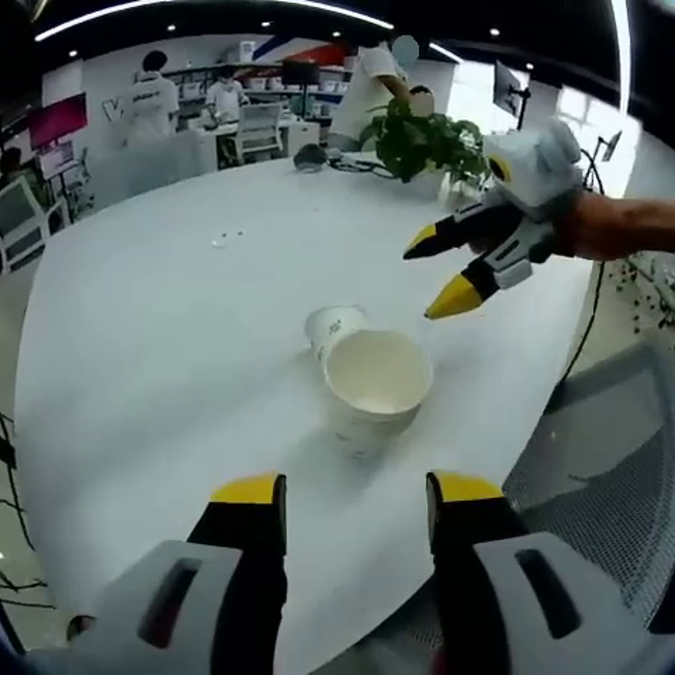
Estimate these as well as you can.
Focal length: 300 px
width of the paper cup at (x=378, y=373)? Measure in millimetres. Answer in a sentence.
=> The physical width of the paper cup at (x=378, y=373) comes out to 85 millimetres.
Estimate the camera's range to the paper cup at (x=378, y=373). Measure in millimetres. Answer in a sentence.
=> The paper cup at (x=378, y=373) lies at roughly 213 millimetres from the camera.
